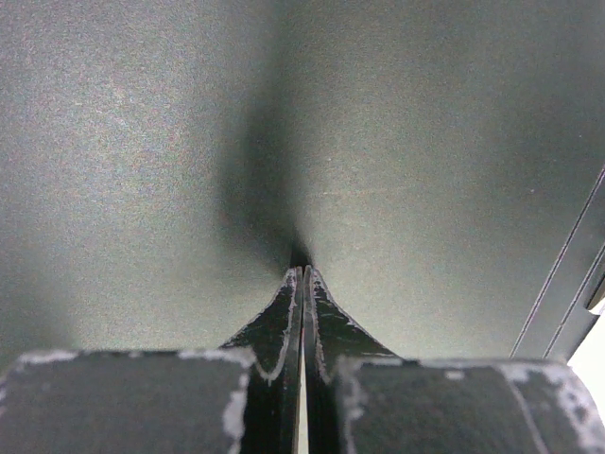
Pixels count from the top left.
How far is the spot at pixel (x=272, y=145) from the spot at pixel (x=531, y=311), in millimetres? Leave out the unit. 134
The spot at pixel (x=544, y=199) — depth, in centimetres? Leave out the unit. 15.3
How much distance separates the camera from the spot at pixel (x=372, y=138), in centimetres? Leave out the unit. 13.4
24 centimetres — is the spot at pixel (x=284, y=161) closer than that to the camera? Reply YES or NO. YES
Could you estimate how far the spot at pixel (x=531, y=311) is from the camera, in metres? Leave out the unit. 0.176
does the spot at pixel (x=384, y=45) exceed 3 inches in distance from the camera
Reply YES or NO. YES
